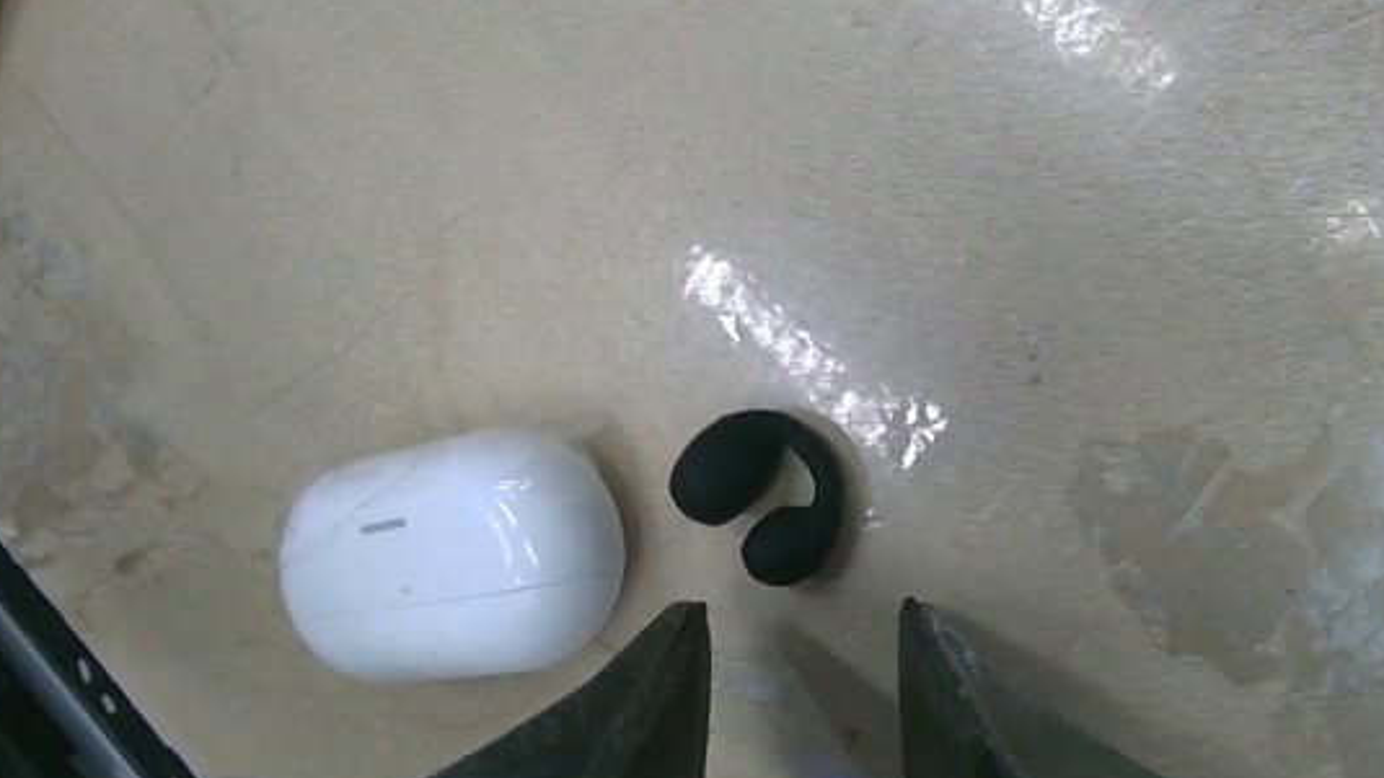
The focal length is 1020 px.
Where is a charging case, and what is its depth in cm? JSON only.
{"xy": [454, 557], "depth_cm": 15.6}
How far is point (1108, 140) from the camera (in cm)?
13.3
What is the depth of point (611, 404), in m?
0.17
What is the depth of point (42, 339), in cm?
22.8
